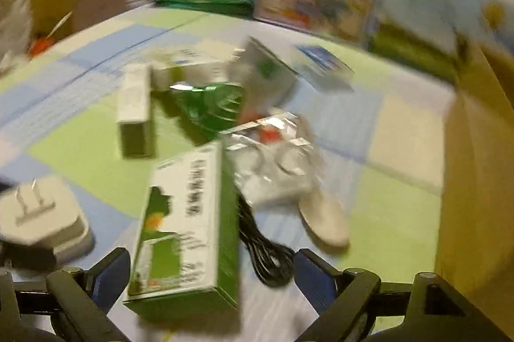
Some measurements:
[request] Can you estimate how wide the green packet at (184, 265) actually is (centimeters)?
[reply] 5.9
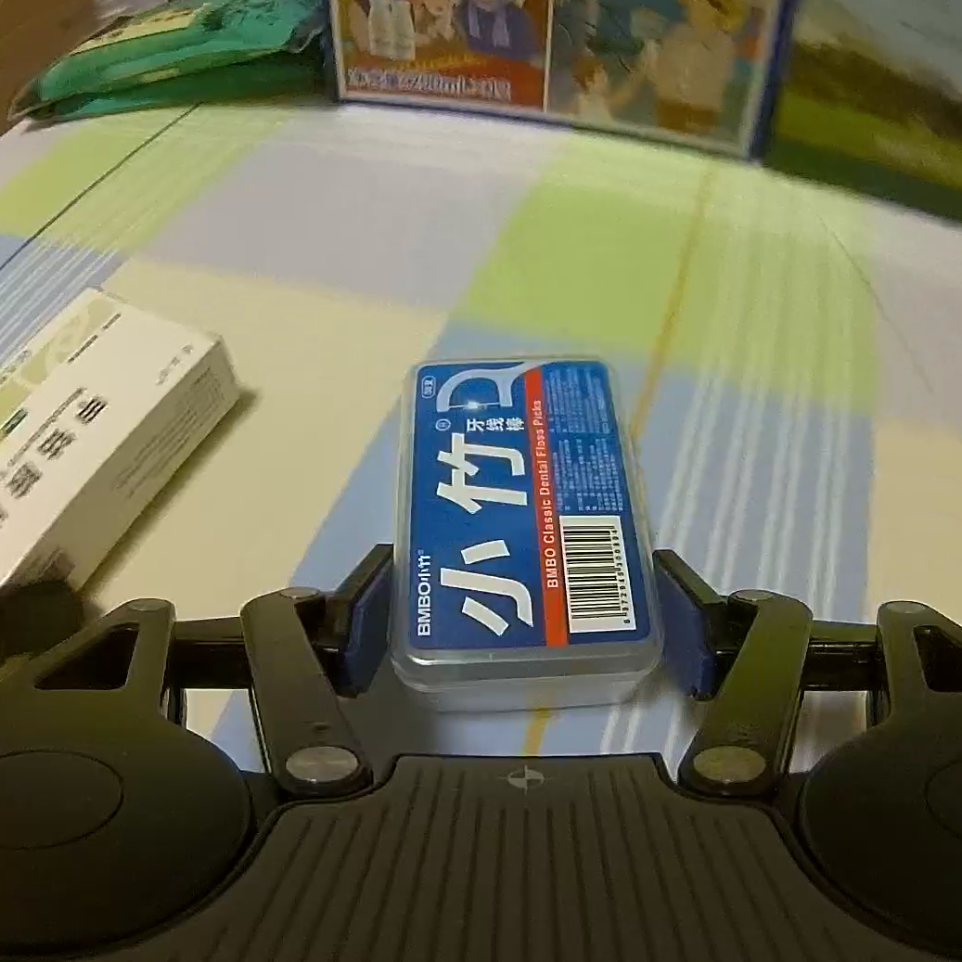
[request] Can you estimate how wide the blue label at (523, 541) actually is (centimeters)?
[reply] 4.4
